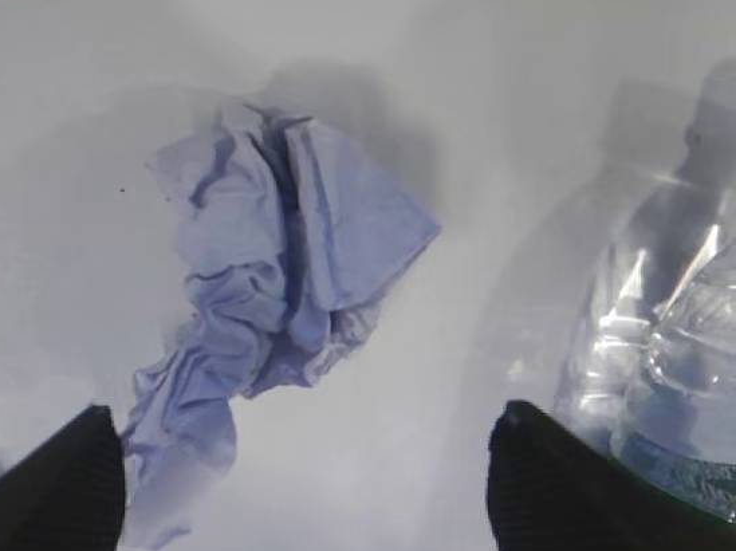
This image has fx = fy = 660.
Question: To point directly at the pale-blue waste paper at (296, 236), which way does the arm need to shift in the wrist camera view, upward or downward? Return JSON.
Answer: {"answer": "up"}

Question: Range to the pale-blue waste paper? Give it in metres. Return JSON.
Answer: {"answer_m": 0.144}

